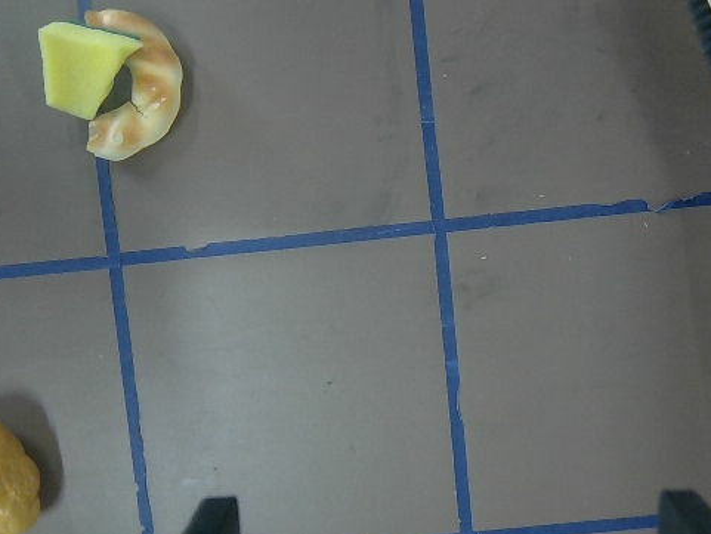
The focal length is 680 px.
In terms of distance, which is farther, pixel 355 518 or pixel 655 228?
pixel 355 518

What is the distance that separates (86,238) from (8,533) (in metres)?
0.22

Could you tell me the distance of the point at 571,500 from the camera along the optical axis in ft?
1.69

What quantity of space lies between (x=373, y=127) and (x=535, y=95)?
12.2 centimetres

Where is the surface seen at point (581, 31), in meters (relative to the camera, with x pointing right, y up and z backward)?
(0.164, 0.171, -0.484)

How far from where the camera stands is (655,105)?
48.5cm

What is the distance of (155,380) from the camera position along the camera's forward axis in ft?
1.76

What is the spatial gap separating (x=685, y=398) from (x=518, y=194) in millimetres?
199

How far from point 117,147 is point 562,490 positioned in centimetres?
41.7

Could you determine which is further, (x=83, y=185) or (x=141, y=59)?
(x=83, y=185)

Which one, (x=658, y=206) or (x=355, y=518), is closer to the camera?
(x=658, y=206)

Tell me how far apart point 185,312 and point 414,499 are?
22.6cm

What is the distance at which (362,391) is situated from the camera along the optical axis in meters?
0.52

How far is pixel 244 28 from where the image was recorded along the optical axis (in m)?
0.51

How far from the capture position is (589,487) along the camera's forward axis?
20.20 inches

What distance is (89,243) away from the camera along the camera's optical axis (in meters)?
0.53

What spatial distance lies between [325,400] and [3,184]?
0.29 metres

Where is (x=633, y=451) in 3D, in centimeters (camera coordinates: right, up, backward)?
(21.1, -14.0, -50.8)

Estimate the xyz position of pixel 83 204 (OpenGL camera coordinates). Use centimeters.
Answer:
(-20.4, 4.7, -52.8)

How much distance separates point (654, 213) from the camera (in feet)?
1.61

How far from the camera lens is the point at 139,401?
0.54m
